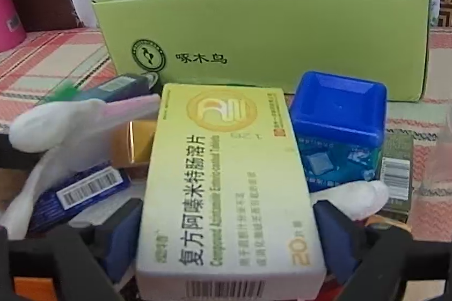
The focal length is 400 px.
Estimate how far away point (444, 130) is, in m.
0.176
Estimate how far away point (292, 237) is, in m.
0.121
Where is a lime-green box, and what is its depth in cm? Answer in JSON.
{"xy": [263, 12], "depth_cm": 28.3}
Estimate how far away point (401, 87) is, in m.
0.282
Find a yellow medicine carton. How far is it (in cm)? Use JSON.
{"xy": [227, 225], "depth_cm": 12.4}
